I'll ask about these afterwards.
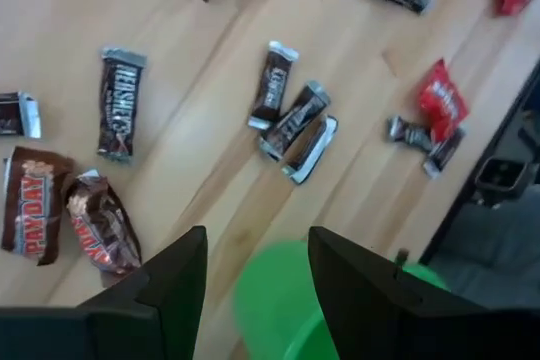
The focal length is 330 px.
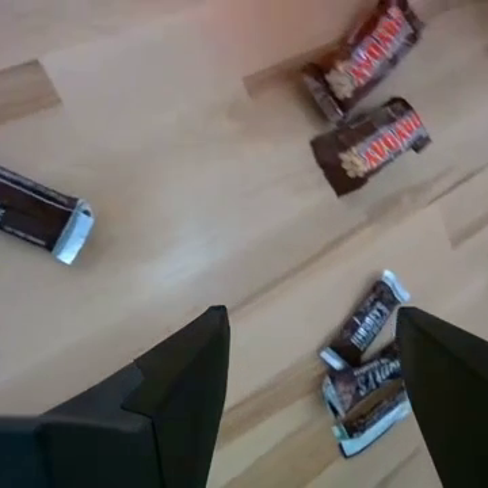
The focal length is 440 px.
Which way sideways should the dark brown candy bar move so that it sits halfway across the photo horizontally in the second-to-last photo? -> Right
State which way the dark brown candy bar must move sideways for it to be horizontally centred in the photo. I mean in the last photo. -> Left
